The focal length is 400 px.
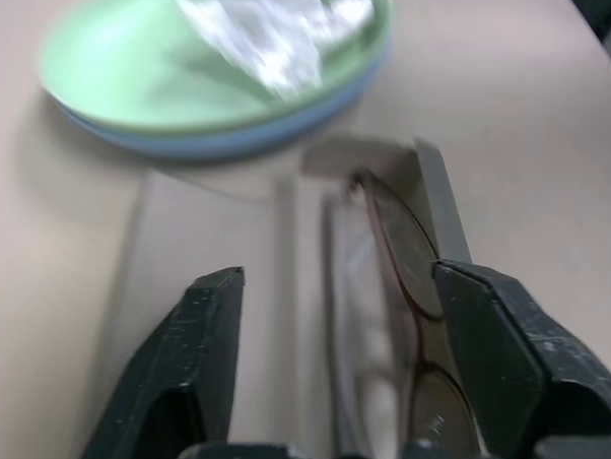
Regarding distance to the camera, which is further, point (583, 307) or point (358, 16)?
point (358, 16)

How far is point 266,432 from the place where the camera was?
12.2 centimetres

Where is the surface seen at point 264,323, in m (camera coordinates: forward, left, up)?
(0.141, 0.015, -0.033)

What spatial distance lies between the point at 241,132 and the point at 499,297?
0.126m

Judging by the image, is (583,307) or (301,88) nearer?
(583,307)

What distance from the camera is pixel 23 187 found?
193 mm

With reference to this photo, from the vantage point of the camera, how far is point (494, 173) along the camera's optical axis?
0.178 meters

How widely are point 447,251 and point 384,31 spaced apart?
12.3 centimetres

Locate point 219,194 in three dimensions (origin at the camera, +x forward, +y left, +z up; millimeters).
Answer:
(175, 37, 15)

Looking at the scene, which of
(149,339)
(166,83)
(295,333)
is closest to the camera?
(149,339)

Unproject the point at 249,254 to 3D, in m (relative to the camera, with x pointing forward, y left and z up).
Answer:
(0.158, 0.022, -0.010)

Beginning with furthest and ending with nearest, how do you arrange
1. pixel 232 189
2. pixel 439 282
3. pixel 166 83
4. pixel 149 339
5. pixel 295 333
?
pixel 166 83, pixel 232 189, pixel 295 333, pixel 439 282, pixel 149 339

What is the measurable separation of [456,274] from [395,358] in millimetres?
45

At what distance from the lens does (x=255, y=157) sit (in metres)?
0.189

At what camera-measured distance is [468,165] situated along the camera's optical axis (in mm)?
179

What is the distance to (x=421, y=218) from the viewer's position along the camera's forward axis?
5.87 inches

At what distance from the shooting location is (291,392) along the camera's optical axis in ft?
0.418

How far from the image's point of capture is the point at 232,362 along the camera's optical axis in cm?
8.3

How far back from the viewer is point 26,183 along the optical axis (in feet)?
0.639

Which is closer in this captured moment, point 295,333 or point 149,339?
point 149,339

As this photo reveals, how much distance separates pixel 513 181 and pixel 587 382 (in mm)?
133

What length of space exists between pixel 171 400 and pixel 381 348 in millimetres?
80

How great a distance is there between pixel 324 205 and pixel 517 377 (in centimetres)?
10.3
